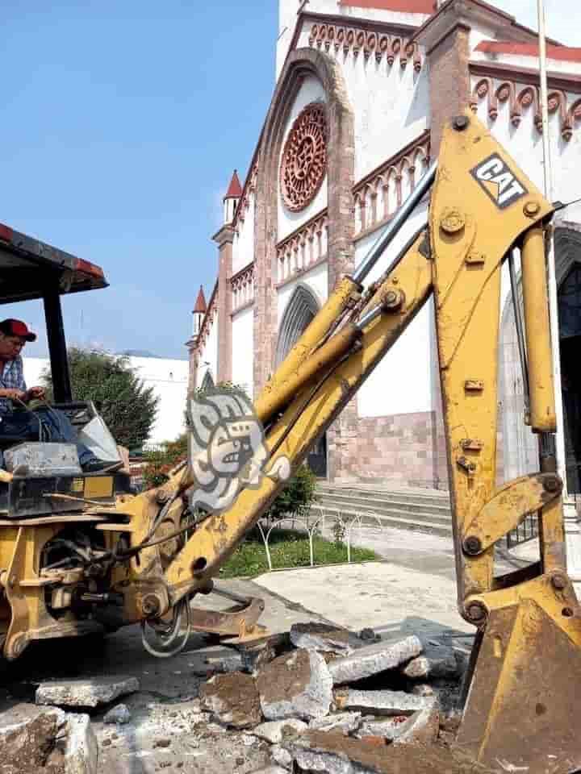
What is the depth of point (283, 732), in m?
3.52
